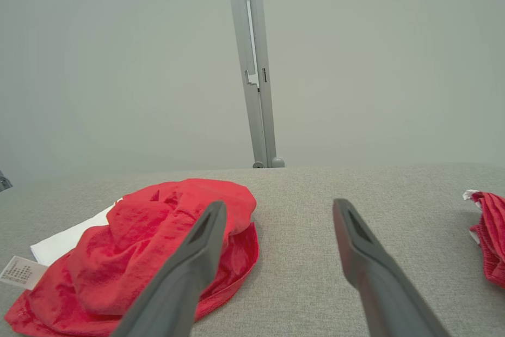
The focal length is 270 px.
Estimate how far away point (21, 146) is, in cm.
89.0
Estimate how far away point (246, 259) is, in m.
0.285
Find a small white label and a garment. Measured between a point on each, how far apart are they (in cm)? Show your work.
Small white label: at (22, 273), depth ≈ 24.8 cm
Garment: at (72, 308), depth ≈ 24.6 cm
Difference in the image plane ≈ 6.1 cm
Depth difference = 24.8 - 24.6 = 0.2 cm
Distance = sqrt(difference in the image plane^2 + depth difference^2) = sqrt(6.1^2 + 0.2^2) = 6.1 cm
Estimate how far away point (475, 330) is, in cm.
21.6
